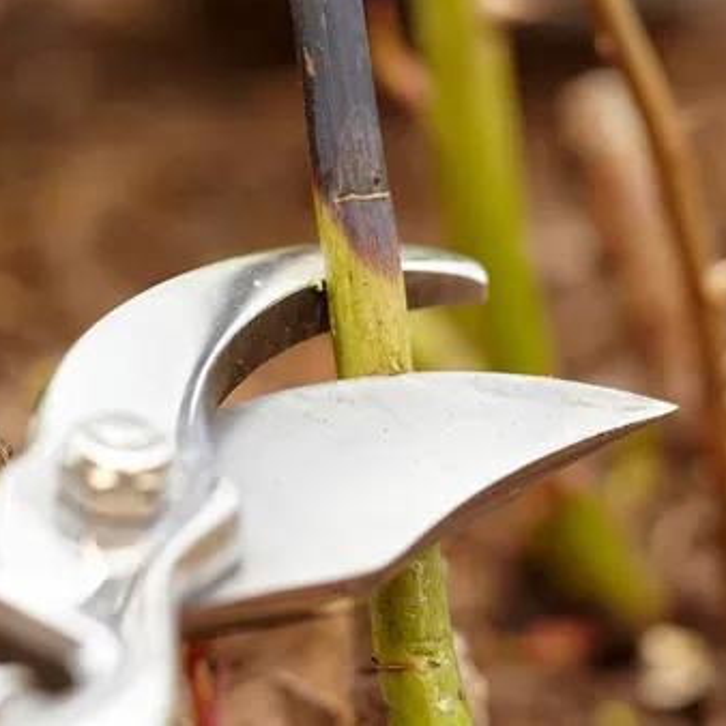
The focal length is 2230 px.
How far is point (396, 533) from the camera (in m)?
0.24
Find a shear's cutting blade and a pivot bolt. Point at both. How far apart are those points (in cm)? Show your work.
Shear's cutting blade: pixel (385, 475), depth: about 25.0 cm
Pivot bolt: pixel (117, 469), depth: about 23.1 cm
Gap across the image: about 2.8 cm
Depth gap = 25.0 - 23.1 = 1.9 cm
Total distance = sqrt(gap across the image^2 + depth gap^2) = sqrt(2.8^2 + 1.9^2) = 3.4 cm
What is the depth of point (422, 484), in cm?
24.8
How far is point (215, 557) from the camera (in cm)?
23.6
